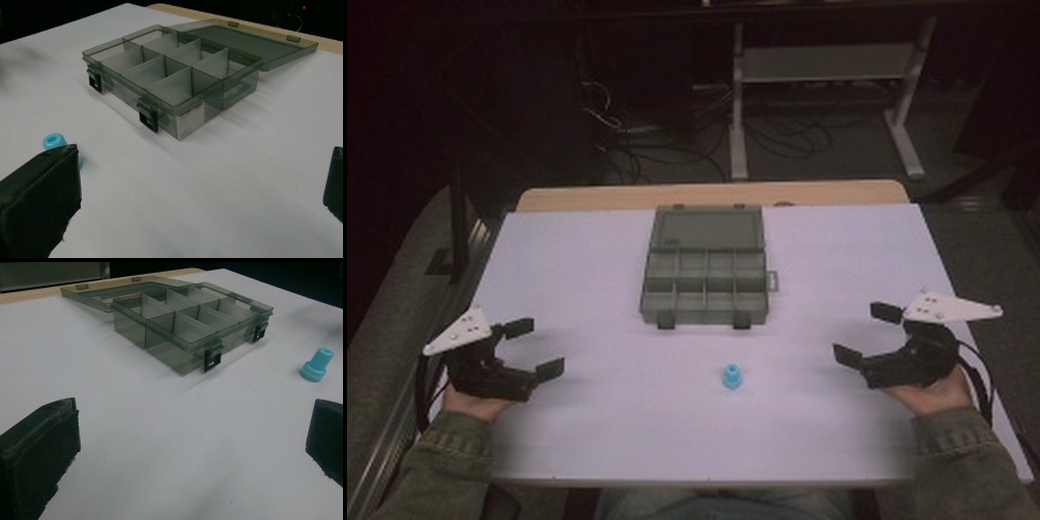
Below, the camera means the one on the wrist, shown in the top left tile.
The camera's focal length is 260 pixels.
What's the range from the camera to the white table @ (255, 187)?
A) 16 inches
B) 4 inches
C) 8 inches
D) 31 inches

C

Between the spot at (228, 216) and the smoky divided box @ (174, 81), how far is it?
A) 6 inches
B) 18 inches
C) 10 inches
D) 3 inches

A

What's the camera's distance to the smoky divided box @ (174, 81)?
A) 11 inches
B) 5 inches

A

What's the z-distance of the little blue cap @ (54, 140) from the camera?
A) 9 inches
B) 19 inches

A

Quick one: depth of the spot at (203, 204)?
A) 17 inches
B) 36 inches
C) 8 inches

C

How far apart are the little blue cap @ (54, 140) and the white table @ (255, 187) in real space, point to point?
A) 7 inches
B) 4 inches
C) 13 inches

A

